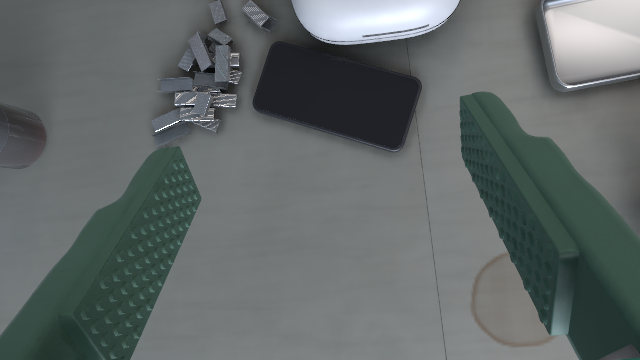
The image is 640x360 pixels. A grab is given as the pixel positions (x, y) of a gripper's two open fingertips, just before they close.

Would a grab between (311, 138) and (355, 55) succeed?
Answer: Yes

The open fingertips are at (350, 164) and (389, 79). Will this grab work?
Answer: No

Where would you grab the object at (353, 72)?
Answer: [[320, 141], [349, 51]]

